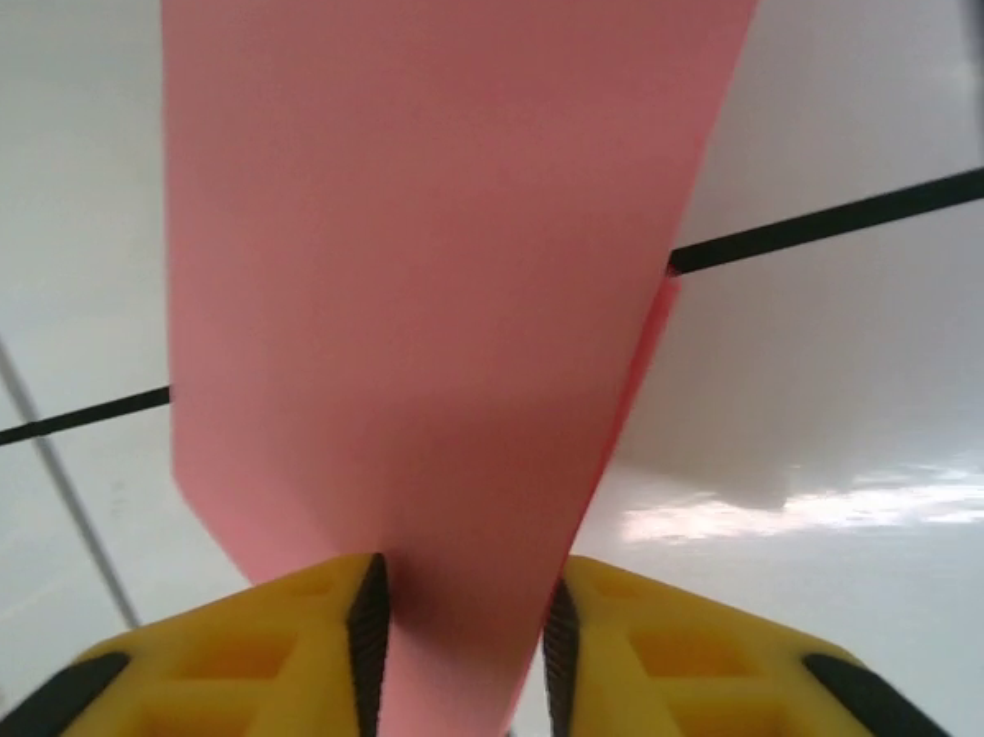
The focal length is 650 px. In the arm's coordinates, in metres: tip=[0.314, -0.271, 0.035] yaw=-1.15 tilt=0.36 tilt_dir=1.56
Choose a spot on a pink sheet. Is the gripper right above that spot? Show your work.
Pink sheet: at (434, 153)
Spot straight below the gripper: (474, 564)
Error right in the image ≈ -0.011 m
Error up in the image ≈ 0.059 m
Image right, in the arm's axes = (cos(yaw), sin(yaw)) = (cos(-1.15), sin(-1.15)) = (0.408, -0.913)
Image up, in the arm's axes = (-sin(yaw), cos(yaw)) = (0.913, 0.408)
Move = error right × image right + error up × image up = -0.011 × (0.408, -0.913) + 0.059 × (0.913, 0.408) = (0.049, 0.034) m
Goal = tip + move = (0.314, -0.271) + (0.049, 0.034) = (0.363, -0.237) m
Length of the move = √(0.049² + 0.034²) = 0.060 m
Lined up (within 0.02 m)? 0.060 ≥ 0.02, so no
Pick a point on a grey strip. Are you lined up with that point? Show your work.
Grey strip: at (25, 401)
Spot straight below the gripper: (474, 564)
Error right in the image ≈ -0.127 m
Error up in the image ≈ -0.001 m
Image right, in the arm's axes = (cos(yaw), sin(yaw)) = (cos(-1.15), sin(-1.15)) = (0.408, -0.913)
Image up, in the arm's axes = (-sin(yaw), cos(yaw)) = (0.913, 0.408)
Move = error right × image right + error up × image up = -0.127 × (0.408, -0.913) + (-0.001) × (0.913, 0.408) = (-0.053, 0.116) m
Goal = tip + move = (0.314, -0.271) + (-0.053, 0.116) = (0.261, -0.155) m
Length of the move = √((-0.053)² + 0.116²) = 0.128 m
Lined up (within 0.02 m)? 0.128 ≥ 0.02, so no
